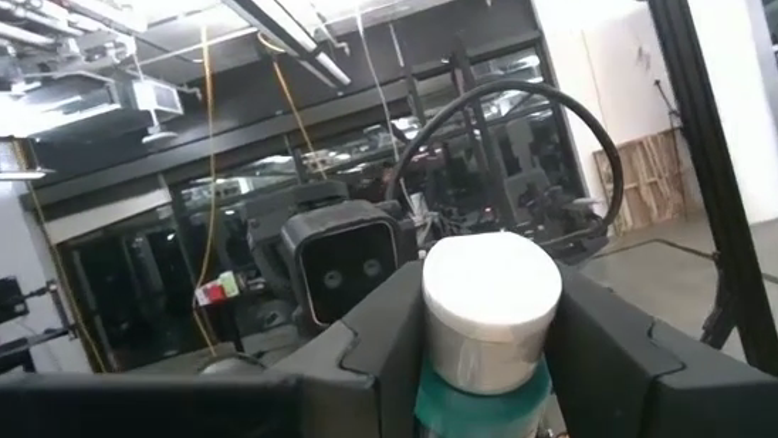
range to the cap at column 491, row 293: 3.4 inches.
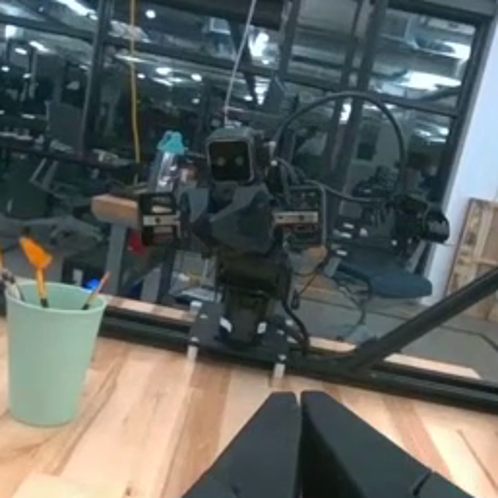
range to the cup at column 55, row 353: 19.8 inches.
